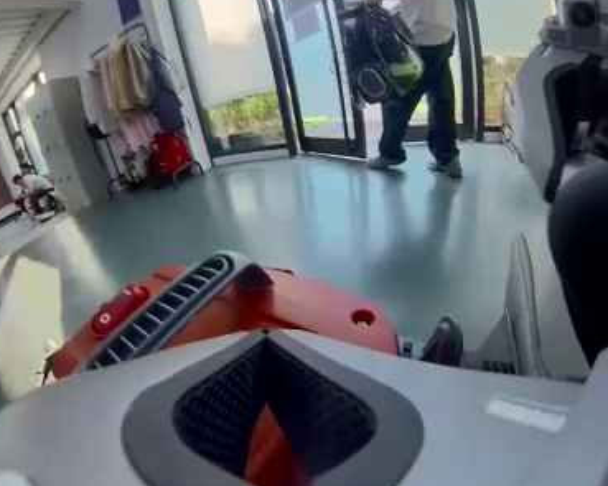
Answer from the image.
Locate the clothes rack with one point. Answer "unknown" if you can't see it.

(129, 84)

